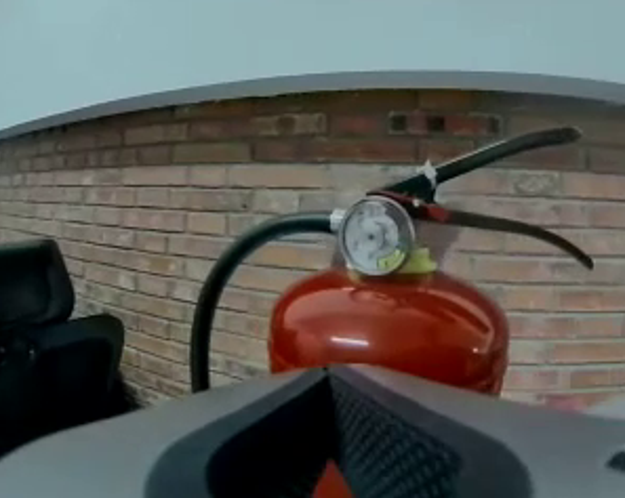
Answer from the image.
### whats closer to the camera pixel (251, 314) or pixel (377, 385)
Pixel (377, 385) is nearer.

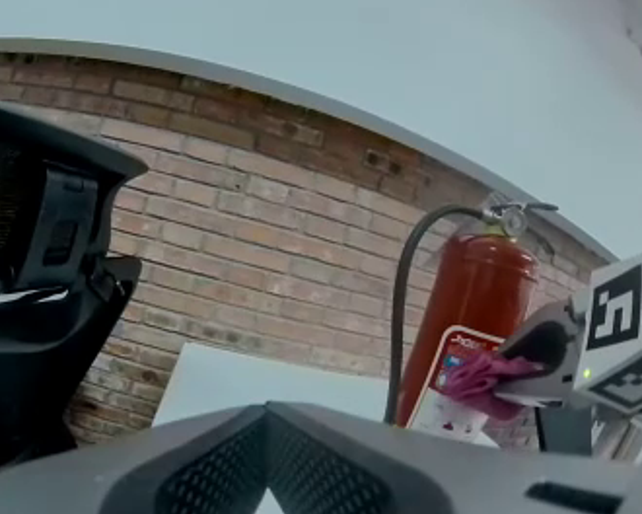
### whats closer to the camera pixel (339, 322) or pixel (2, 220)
Pixel (2, 220) is nearer.

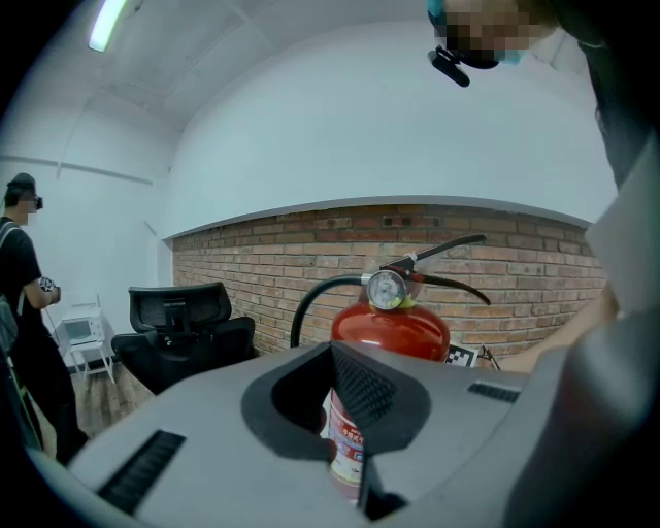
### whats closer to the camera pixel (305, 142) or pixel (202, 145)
Pixel (305, 142) is nearer.

